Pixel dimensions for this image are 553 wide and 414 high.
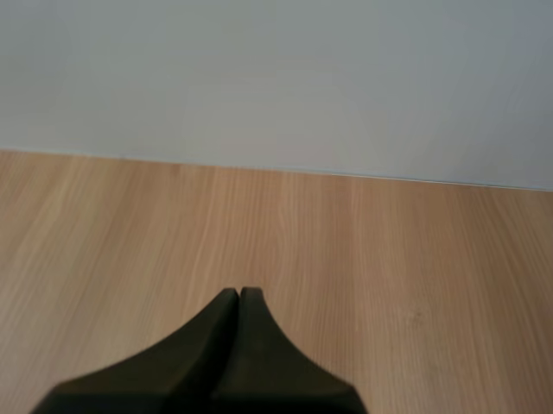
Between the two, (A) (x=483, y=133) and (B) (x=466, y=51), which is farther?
(A) (x=483, y=133)

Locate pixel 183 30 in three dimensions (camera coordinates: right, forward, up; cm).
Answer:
(-10.7, 37.3, 20.2)

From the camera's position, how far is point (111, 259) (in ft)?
1.513

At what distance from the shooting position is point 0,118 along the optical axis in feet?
1.682

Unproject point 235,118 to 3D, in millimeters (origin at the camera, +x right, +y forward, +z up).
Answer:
(-60, 464, 128)

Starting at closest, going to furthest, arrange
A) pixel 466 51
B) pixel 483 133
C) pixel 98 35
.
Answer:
pixel 466 51 → pixel 98 35 → pixel 483 133

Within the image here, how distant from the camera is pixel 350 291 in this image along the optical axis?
0.405 metres

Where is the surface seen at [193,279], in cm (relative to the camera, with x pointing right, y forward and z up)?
(-11.0, 43.2, -8.9)

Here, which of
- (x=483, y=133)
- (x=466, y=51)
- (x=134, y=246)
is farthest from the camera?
(x=134, y=246)

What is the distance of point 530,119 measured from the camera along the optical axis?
40.5 centimetres

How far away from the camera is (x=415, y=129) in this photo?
1.443 feet

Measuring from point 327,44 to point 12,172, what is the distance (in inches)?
22.67

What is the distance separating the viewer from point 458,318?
0.374 m

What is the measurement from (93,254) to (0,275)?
0.129 metres

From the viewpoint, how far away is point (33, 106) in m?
0.488

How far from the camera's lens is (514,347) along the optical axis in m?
0.351

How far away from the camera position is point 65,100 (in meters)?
0.471

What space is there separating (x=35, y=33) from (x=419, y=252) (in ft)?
1.772

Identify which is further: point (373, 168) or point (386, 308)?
point (373, 168)

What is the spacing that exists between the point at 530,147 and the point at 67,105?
64.1 centimetres

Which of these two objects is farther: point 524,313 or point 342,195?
point 342,195

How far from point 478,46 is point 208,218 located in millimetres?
388

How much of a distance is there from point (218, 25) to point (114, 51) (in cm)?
13.9
